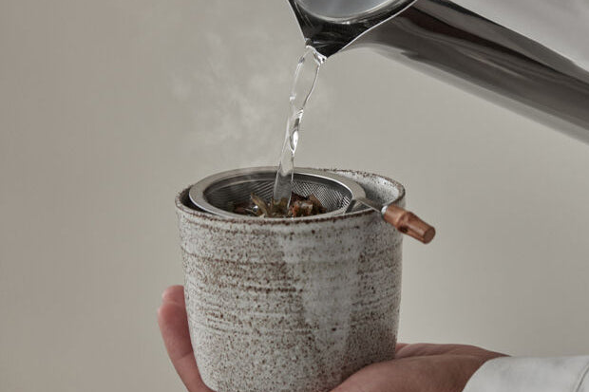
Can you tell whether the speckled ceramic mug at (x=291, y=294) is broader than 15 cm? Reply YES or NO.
NO.
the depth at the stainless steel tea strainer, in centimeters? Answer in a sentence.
By my estimate, the stainless steel tea strainer is 68.2 cm from the camera.
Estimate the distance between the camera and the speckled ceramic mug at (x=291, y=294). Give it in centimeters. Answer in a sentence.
The speckled ceramic mug at (x=291, y=294) lies at roughly 61.6 cm from the camera.
